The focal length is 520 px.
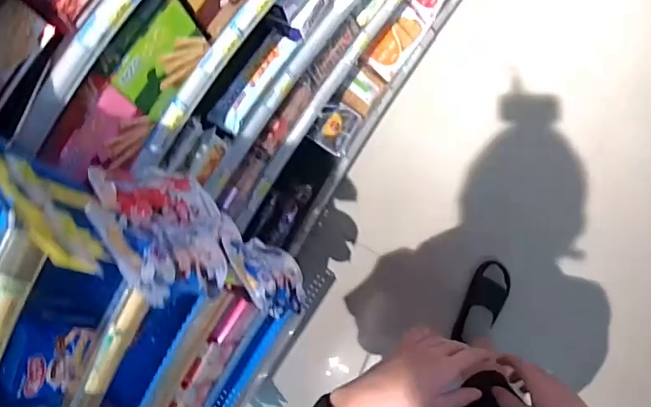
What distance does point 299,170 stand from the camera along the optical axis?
4.721 ft

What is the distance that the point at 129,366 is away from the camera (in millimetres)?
752

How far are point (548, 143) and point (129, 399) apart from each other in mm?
1337

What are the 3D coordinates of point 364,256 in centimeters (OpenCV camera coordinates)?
(11.6, 15.7, 153.5)

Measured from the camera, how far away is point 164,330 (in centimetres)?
76.7

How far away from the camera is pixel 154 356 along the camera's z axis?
2.497ft

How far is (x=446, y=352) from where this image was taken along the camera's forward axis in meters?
0.486

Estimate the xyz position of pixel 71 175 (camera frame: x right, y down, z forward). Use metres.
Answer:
(-0.370, -0.041, 0.673)

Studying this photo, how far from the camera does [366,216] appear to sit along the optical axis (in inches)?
61.37

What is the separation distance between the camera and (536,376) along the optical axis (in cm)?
48.8

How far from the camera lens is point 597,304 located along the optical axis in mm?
1355

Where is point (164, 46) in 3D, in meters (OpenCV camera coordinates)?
(-0.244, -0.220, 0.702)

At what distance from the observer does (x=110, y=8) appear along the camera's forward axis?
56.3 cm
